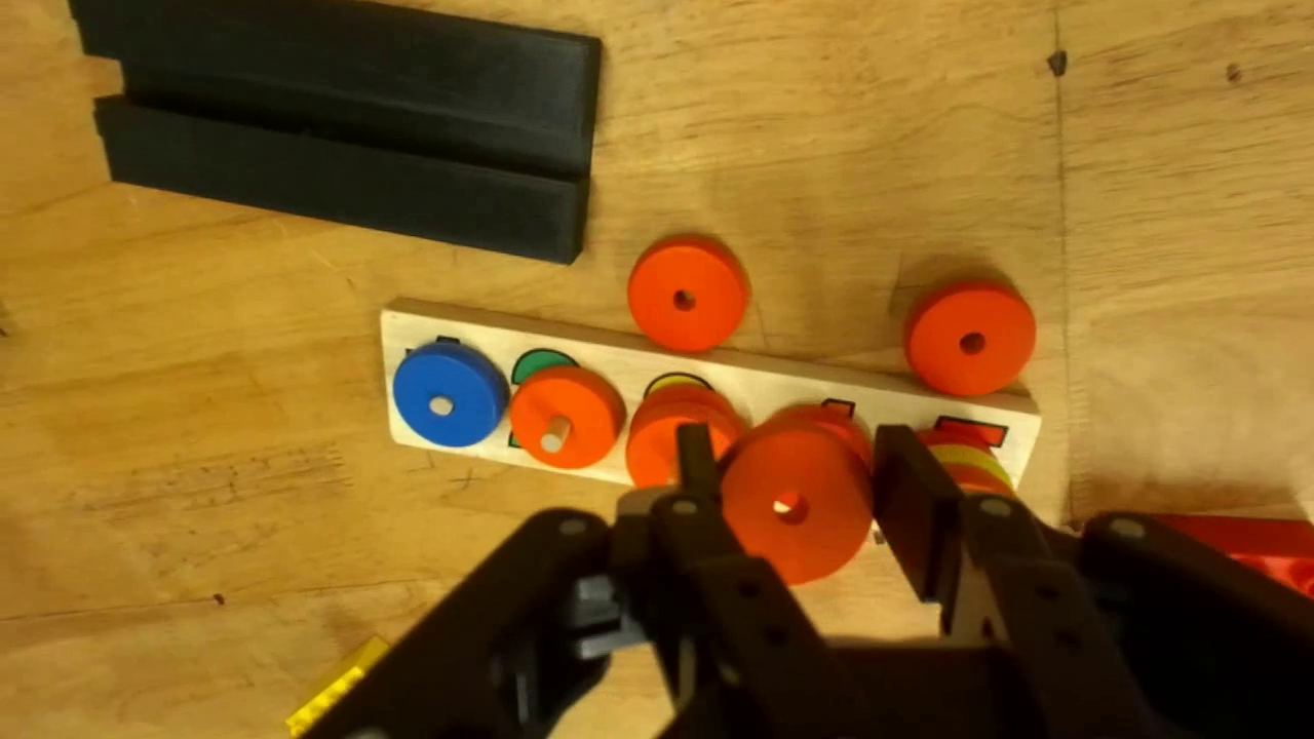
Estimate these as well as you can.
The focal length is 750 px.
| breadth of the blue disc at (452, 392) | 1.5in |
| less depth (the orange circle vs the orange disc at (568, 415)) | The orange circle |
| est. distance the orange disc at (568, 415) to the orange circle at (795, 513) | 3.8in |
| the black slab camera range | 8.8in |
